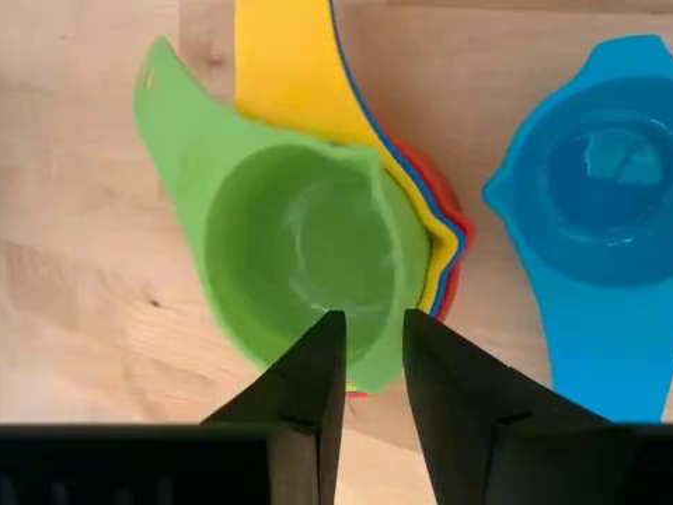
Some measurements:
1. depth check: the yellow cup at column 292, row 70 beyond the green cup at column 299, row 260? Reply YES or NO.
NO
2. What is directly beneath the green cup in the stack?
The yellow cup is directly beneath the green cup.
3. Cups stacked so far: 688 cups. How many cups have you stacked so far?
I have stacked 688 cups so far.
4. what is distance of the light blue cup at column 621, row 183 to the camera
about 14.7 cm
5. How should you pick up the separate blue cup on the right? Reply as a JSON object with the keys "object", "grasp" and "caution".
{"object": "blue cup", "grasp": "pinch the handle or the rim", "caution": "grip gently and keep it level in case there is something in it"}
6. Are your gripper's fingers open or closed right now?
My gripper is partly open, with a gap between the two fingertips.
